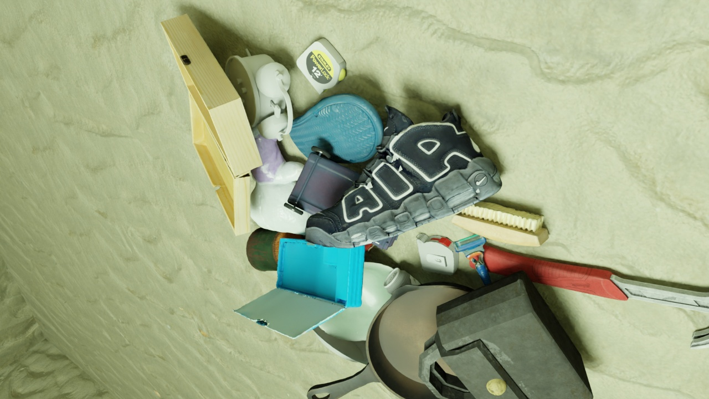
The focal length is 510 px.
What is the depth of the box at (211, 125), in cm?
78.8
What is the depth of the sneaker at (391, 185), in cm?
62.6
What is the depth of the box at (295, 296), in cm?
78.3
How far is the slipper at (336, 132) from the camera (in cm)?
72.9
